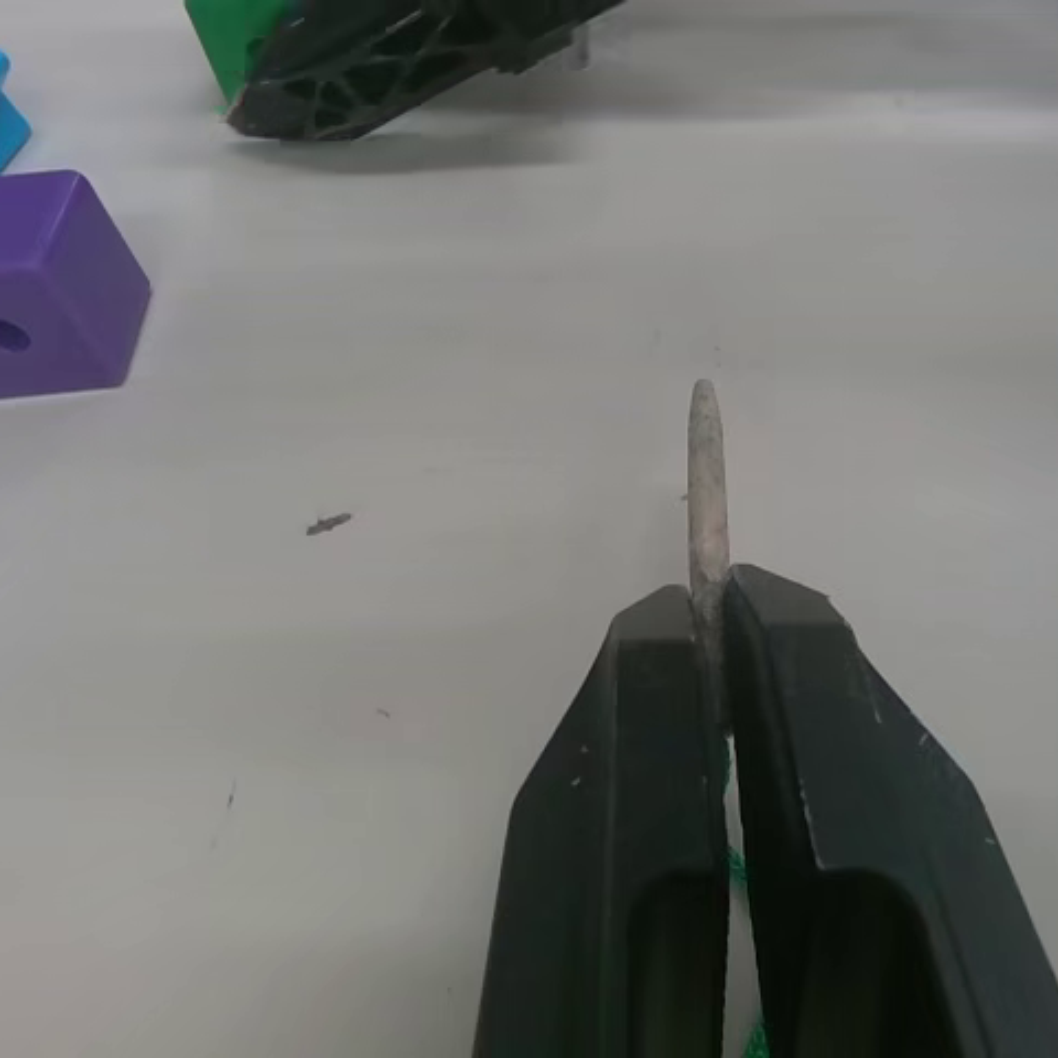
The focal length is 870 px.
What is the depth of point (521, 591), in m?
0.13
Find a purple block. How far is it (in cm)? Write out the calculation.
Location: (38, 287)
Opposite edges: (25, 174), (46, 391)
Size in pixels = √((46 - 25)² + (391 - 174)²) = 218 px
Real size ≈ 3.9 cm
Distance from the camera = focal length × real size / size in pixels = 870 × 3.9 / 218 = 15.6 cm
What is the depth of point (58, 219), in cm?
14.9
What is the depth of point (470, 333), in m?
0.17
